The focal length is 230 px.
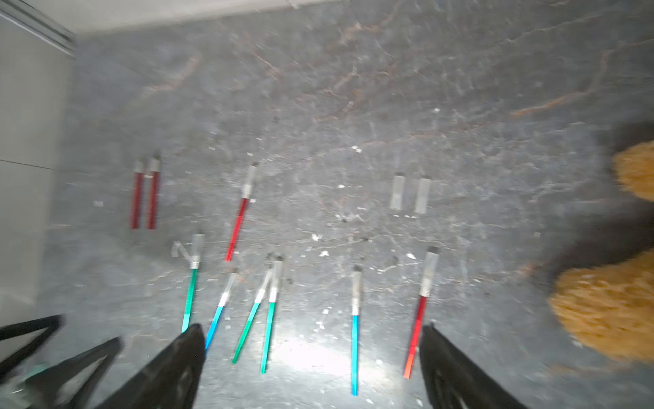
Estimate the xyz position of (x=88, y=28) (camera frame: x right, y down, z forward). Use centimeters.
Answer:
(-47.2, -34.4, 47.8)

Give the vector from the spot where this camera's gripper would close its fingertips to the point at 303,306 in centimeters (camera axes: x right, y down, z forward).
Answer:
(-1.6, 8.2, 22.4)

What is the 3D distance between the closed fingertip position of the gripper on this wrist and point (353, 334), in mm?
233

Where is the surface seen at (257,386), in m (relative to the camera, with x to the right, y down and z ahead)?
(-0.082, 0.243, 0.327)

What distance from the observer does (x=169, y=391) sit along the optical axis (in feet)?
0.240

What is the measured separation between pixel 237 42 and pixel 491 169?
1.358 feet

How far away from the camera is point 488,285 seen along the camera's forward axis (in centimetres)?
26.7

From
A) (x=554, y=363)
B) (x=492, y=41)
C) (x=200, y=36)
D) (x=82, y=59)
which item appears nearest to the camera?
(x=554, y=363)

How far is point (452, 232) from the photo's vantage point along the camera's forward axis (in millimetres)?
281

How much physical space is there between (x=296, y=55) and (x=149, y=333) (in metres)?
0.482

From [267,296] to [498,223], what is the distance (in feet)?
1.022

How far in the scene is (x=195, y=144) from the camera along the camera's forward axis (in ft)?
1.265

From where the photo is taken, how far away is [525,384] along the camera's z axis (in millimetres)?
252

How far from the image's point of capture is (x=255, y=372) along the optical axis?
33.0cm

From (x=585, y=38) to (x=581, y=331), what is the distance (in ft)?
0.976

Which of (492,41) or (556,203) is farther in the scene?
(492,41)

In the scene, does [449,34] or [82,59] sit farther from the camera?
[82,59]

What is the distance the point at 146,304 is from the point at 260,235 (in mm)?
235

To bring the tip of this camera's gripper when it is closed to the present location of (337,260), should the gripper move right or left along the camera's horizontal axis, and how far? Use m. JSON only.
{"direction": "right", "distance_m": 0.030}

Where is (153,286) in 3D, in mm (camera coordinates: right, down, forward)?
(-272, 128, 385)

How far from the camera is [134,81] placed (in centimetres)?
43.1

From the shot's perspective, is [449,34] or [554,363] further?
[449,34]

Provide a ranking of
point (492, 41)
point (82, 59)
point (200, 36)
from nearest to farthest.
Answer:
point (492, 41) → point (200, 36) → point (82, 59)

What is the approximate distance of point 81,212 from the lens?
441 mm

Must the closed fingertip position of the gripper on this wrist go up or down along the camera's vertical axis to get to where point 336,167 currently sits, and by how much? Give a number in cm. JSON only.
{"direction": "up", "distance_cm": 10.0}

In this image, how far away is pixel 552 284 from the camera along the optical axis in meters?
0.253

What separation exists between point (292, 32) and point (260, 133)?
0.505 feet
